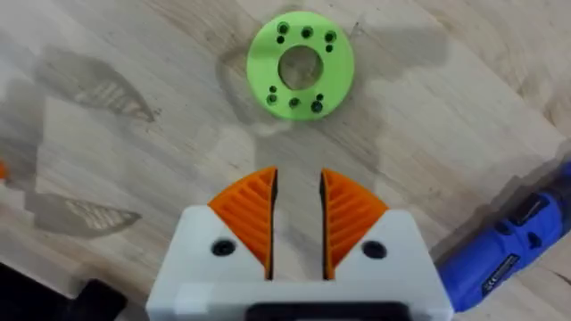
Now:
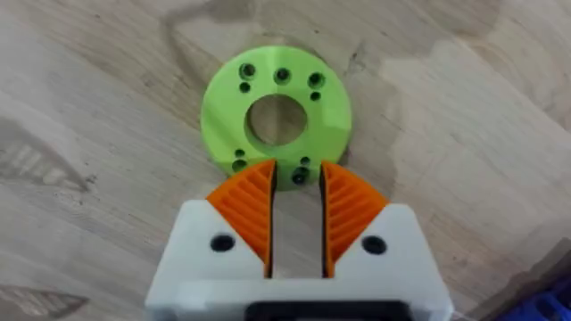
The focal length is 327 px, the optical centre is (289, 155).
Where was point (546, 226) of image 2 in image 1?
[500, 164]
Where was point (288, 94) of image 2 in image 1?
[310, 45]
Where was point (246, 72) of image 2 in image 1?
[281, 29]
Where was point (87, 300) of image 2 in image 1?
[141, 217]
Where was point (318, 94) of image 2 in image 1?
[331, 47]
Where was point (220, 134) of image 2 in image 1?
[260, 73]
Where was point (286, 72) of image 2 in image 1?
[310, 30]
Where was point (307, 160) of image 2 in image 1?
[321, 96]
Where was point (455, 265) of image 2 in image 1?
[431, 196]
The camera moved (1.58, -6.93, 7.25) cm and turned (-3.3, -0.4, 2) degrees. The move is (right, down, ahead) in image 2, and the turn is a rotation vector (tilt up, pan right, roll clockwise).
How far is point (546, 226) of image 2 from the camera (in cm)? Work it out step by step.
Match in image 1: (500, 164)
Lens distortion: small
Corrected for the turn = (500, 164) rotated by (3.3, 0.4, -2) degrees = (503, 138)
Disparity in y = 138 − 226 = -88 px
Pixels from centre = 138 − 155 = -17 px
Depth = (focal length × move down − pixels from centre × move ahead) / disparity = (327 × (-6.93) − (-17) × 7.25) / (-88) = (-2266.11 − (-123.25)) / (-88) = -2142.86 / (-88) = 24.4 cm
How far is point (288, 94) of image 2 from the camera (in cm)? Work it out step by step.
Match in image 1: (310, 45)
Lens distortion: small
Corrected for the turn = (310, 45) rotated by (3.3, 0.4, -2) degrees = (308, 23)
Disparity in y = 23 − 94 = -71 px
Pixels from centre = 23 − 155 = -132 px
Depth = (focal length × move down − pixels from centre × move ahead) / disparity = (327 × (-6.93) − (-132) × 7.25) / (-71) = (-2266.11 − (-957)) / (-71) = -1309.11 / (-71) = 18.4 cm
